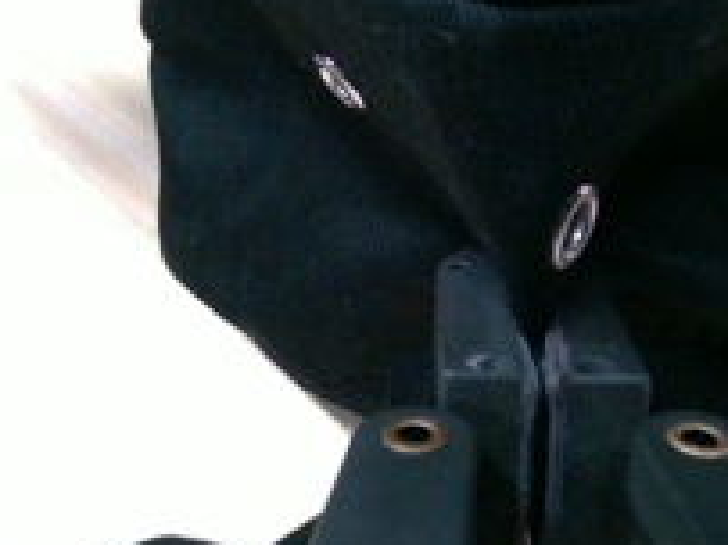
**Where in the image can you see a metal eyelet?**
[575, 227]

